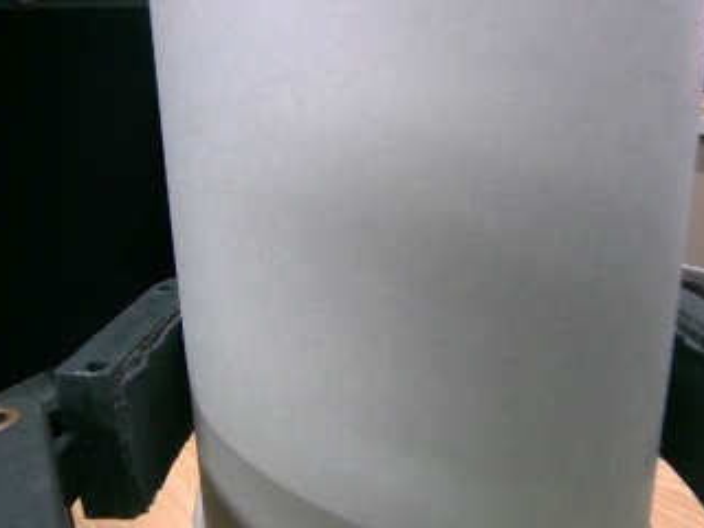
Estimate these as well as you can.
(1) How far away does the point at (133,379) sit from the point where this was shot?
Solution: It's roughly 6.8 centimetres from the lens.
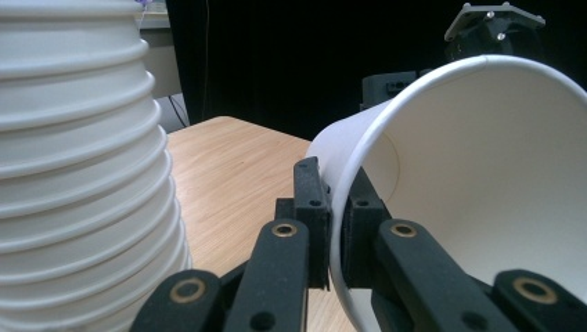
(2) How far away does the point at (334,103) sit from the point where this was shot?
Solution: It's roughly 127.4 centimetres from the lens.
